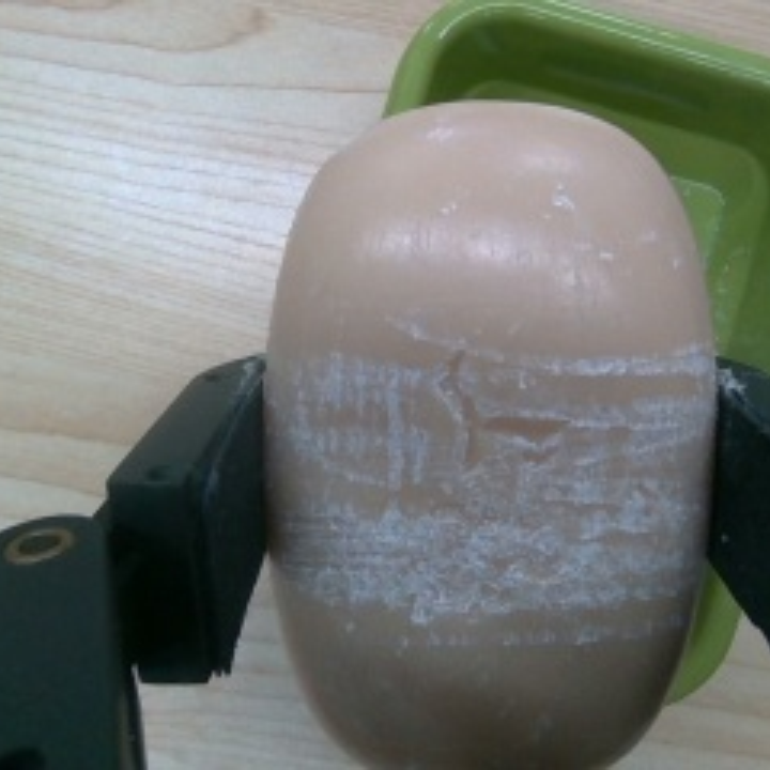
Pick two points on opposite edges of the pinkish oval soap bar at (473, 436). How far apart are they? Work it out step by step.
Actual size ≈ 5.3 cm
Edge pixels: (267, 436), (713, 436)
Size in the image = 713 - 267 = 446 px
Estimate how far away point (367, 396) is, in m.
0.07
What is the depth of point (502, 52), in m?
0.14
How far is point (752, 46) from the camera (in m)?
0.17
